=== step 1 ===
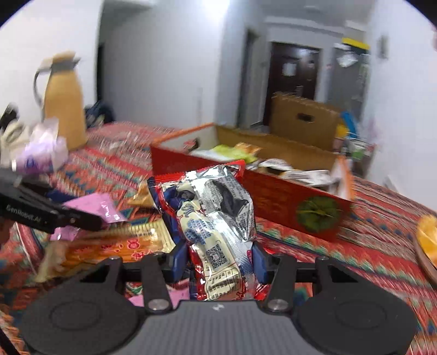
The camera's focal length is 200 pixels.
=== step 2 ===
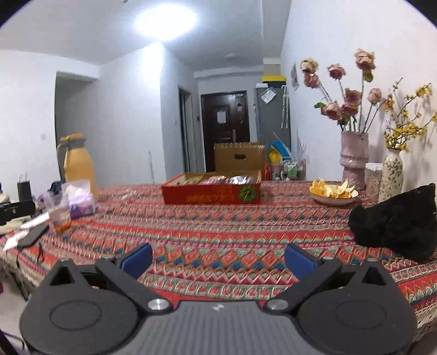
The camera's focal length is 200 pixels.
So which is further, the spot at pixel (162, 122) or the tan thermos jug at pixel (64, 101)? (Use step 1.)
the spot at pixel (162, 122)
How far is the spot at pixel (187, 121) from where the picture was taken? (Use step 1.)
279 cm
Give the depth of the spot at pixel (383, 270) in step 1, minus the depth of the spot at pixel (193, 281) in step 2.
-9 cm
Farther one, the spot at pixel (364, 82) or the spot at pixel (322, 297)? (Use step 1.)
the spot at pixel (364, 82)
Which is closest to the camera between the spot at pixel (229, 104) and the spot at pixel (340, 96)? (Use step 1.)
the spot at pixel (340, 96)
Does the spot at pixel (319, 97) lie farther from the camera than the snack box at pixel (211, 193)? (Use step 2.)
yep
